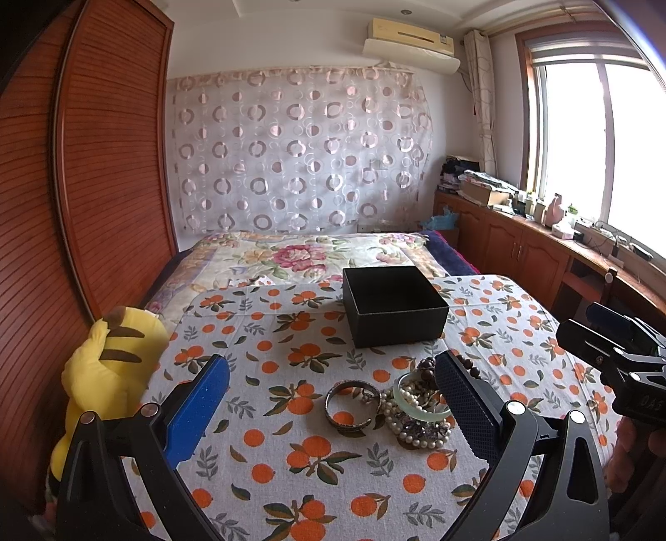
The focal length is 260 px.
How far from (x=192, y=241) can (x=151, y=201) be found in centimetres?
121.9

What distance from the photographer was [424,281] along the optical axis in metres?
0.38

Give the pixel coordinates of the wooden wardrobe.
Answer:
(83, 187)

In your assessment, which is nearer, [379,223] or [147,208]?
[147,208]

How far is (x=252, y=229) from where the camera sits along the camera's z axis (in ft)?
7.02

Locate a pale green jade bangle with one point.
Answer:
(421, 403)

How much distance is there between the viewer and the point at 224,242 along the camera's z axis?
1.32m

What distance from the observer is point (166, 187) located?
105.1 centimetres

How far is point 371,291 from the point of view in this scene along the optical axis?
0.42 m

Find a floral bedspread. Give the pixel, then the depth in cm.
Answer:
(300, 254), 127.3 cm

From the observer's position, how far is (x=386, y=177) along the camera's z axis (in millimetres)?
2067

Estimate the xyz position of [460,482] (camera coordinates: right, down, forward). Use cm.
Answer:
(11.7, 18.3, 15.9)

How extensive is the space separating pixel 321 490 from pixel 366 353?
0.18 metres

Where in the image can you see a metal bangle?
[352, 403]

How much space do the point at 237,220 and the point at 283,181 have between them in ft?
1.72

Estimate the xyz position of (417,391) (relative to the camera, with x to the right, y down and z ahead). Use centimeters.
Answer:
(9.2, 11.7, 24.9)

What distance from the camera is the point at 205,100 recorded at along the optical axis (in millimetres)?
1525

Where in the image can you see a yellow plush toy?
(106, 371)

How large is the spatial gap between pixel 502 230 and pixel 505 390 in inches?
61.22

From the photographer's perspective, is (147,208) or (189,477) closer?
(189,477)

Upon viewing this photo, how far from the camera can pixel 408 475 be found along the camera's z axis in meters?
0.18

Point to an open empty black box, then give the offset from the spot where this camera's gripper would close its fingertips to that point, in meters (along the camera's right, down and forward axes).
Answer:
[393, 304], offset (0.098, -0.001, 0.273)

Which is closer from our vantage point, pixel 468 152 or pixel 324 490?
pixel 324 490
